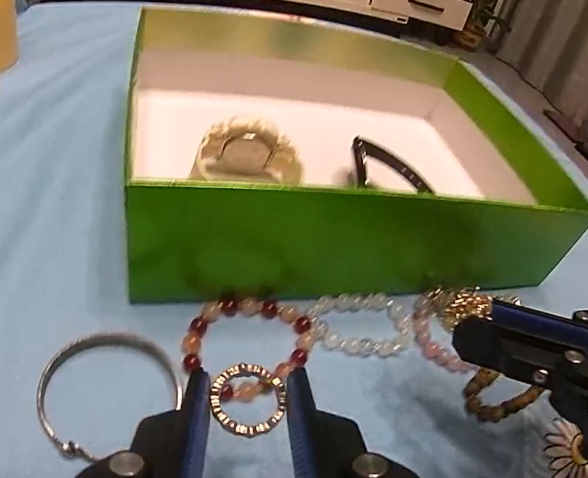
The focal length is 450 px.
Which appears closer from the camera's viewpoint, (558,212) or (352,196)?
(352,196)

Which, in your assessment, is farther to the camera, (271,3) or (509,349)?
(271,3)

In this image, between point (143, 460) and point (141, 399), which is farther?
point (141, 399)

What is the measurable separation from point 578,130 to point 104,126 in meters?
2.422

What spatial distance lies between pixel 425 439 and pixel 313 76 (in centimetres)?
28.6

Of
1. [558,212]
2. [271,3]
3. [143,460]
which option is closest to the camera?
[143,460]

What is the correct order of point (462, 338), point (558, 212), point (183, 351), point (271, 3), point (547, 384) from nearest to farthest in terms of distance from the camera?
point (547, 384) < point (462, 338) < point (183, 351) < point (558, 212) < point (271, 3)

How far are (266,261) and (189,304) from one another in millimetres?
43

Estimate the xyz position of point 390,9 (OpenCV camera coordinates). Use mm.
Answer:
(494, -1119, 1941)

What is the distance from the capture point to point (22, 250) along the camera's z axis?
19.9 cm

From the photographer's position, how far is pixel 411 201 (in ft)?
0.619

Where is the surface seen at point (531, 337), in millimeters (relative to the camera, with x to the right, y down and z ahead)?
(88, 34, 144)

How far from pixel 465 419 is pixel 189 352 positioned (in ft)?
0.463

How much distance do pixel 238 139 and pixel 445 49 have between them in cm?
239.1

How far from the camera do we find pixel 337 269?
0.214 meters

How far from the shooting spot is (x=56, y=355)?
0.166 meters

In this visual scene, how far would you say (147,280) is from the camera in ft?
0.619

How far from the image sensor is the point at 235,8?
69.76 inches

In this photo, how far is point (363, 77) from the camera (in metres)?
0.366

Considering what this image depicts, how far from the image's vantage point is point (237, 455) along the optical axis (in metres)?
0.163

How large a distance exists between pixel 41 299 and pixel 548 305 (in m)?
0.318

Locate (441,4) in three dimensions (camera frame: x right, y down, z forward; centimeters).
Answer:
(77.5, -119.7, 197.6)

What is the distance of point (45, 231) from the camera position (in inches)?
8.32
